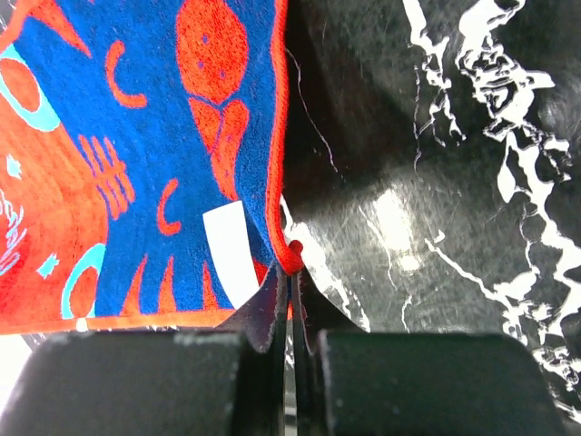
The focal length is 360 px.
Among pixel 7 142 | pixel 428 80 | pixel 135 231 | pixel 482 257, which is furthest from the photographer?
pixel 7 142

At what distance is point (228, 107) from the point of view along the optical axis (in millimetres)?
200

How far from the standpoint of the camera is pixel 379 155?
0.578ft

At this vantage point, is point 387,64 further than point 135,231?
No

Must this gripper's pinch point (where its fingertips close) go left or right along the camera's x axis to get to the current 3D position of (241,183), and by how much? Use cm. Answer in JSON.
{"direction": "left", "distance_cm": 2.9}

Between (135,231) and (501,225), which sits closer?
(501,225)

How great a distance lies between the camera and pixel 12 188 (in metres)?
0.397

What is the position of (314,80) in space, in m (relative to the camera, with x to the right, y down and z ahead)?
(0.010, -0.070, 0.175)

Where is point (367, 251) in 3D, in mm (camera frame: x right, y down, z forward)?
(42, 17, 204)

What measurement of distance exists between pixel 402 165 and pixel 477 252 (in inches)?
2.22

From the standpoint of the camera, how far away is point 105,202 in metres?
0.306

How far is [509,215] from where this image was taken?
0.159m

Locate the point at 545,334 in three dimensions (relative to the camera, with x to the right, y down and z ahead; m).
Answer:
(0.125, 0.056, 0.174)

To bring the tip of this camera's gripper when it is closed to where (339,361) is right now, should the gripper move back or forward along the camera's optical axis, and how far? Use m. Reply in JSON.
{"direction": "back", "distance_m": 0.110}

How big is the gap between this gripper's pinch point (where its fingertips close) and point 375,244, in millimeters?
70

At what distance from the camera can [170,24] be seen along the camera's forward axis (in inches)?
7.76

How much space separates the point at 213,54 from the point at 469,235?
0.533ft

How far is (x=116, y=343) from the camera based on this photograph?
3.3cm

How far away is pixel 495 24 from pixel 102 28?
8.81 inches

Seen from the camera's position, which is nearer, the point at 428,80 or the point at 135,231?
the point at 428,80

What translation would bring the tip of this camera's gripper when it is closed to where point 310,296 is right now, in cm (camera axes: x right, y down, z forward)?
(0.7, 0.2, -4.7)

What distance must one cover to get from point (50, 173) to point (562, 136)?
39.7cm

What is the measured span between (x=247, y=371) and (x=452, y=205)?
0.151 meters

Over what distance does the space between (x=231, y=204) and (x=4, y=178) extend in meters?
0.337

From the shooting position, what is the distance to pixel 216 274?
228 mm

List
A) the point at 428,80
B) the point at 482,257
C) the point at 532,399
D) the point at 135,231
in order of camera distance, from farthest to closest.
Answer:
the point at 135,231 → the point at 482,257 → the point at 428,80 → the point at 532,399

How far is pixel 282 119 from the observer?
170 millimetres
